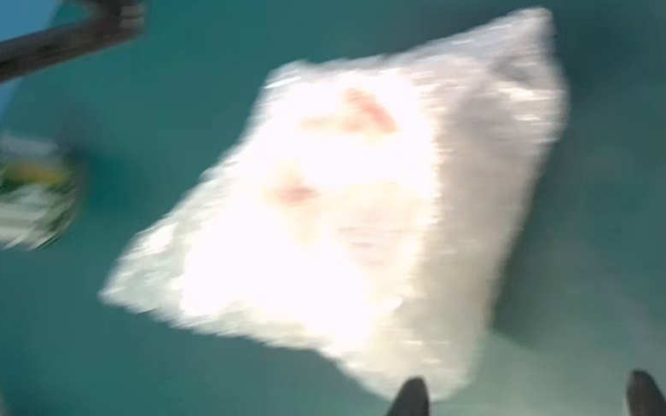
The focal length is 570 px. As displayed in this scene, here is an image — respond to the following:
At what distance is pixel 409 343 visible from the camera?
0.229m

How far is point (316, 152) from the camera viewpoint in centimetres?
25.6

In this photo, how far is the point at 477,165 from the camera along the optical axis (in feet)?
0.759

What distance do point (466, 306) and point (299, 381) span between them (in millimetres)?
136

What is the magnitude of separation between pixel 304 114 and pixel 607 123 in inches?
5.58

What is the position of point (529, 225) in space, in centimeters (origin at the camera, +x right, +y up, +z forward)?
(9.6, -0.9, 27.4)

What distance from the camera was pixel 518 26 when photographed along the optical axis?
8.59 inches

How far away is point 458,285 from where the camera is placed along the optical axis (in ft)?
0.775

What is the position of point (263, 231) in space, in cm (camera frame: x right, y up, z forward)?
(-2.5, -0.7, 25.7)

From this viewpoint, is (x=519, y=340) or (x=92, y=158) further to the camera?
(x=92, y=158)

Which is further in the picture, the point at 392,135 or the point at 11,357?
the point at 11,357

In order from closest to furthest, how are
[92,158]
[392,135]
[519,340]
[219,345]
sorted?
[392,135], [519,340], [219,345], [92,158]

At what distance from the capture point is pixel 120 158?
0.507 metres

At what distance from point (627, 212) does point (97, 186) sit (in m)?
0.410

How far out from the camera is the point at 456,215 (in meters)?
0.229

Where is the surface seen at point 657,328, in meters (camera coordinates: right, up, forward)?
(0.136, -0.050, 0.228)

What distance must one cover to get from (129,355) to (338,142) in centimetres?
25.7

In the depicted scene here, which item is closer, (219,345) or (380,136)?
(380,136)

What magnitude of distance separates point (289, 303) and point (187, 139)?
0.237 m

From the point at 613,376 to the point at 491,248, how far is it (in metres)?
0.074

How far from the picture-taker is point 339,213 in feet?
0.802

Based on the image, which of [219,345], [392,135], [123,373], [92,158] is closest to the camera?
[392,135]

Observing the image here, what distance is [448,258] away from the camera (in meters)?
0.230
